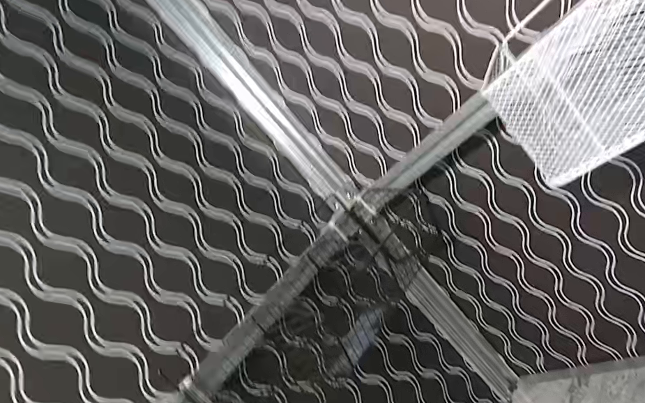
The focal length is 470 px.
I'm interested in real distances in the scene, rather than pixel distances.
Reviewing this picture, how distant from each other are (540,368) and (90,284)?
2.201ft

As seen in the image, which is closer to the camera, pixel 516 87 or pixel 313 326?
pixel 516 87

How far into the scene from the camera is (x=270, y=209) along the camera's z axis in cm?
74.0

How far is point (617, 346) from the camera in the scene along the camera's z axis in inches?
23.66

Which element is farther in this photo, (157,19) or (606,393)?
(157,19)

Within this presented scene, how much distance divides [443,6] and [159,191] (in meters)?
0.421

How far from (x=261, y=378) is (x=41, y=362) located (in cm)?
23.9

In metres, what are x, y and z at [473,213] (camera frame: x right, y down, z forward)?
(0.223, 0.017, 0.664)

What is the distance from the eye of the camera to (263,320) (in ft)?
2.118

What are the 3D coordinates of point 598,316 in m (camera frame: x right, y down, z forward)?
(0.396, 0.152, 0.601)

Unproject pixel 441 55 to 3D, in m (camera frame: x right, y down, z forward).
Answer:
(0.147, -0.162, 0.574)

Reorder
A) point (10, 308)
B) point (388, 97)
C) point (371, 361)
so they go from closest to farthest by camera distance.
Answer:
point (10, 308), point (388, 97), point (371, 361)

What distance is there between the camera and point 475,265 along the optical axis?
27.98 inches

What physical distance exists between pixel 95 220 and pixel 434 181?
441 mm

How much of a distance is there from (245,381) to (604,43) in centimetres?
53.7

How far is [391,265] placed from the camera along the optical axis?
776 mm

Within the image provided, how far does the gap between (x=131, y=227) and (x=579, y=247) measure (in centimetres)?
57.9

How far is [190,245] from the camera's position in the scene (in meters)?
0.663

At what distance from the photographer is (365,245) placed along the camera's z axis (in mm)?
774

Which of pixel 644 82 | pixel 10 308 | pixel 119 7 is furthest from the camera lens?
pixel 119 7

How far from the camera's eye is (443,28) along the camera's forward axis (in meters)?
0.556

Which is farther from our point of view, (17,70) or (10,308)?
(17,70)

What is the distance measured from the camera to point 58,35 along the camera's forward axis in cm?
70.1
